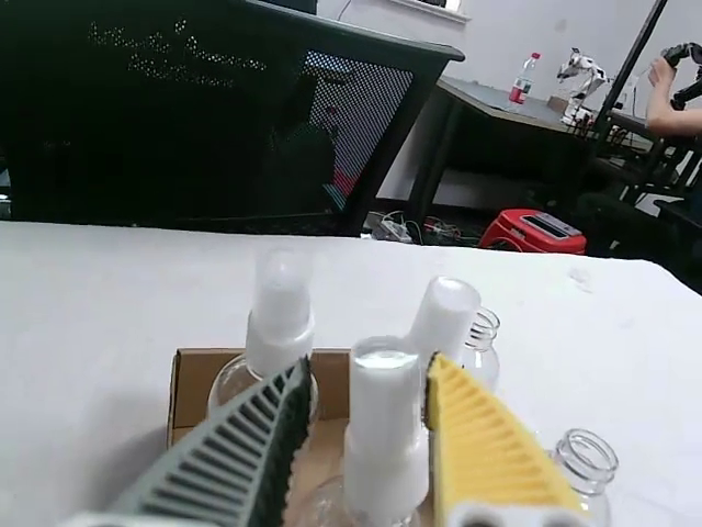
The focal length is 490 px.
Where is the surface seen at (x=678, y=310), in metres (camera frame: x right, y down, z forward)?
(0.377, 0.052, 0.575)

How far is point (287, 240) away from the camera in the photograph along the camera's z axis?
1.653ft

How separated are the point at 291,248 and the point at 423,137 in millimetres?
2010

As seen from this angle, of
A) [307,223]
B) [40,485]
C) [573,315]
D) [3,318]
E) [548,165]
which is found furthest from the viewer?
[548,165]

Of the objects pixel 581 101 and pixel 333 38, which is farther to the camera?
pixel 581 101

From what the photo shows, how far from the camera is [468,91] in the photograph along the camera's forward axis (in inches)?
80.11

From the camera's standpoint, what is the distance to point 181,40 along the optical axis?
48.2 cm

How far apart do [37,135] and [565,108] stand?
214.5 centimetres

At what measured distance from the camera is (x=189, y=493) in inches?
3.22

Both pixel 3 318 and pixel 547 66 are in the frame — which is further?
pixel 547 66

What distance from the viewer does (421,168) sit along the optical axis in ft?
7.87

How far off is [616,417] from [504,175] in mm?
2243

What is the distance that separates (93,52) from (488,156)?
2111mm

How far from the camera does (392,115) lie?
63.1 cm

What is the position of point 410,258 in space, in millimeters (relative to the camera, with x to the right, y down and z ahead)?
(63, -7, 532)

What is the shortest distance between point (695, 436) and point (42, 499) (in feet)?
1.43

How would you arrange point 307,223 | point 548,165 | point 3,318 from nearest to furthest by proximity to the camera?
point 3,318 → point 307,223 → point 548,165

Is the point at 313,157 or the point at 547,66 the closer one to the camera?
the point at 313,157

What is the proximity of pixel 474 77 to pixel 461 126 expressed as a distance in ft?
0.90

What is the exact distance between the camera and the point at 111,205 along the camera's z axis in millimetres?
607

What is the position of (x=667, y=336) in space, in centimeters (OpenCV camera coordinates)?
(32.4, 7.3, 51.1)

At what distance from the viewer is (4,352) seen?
299mm

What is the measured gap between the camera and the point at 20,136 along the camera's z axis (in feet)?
1.78
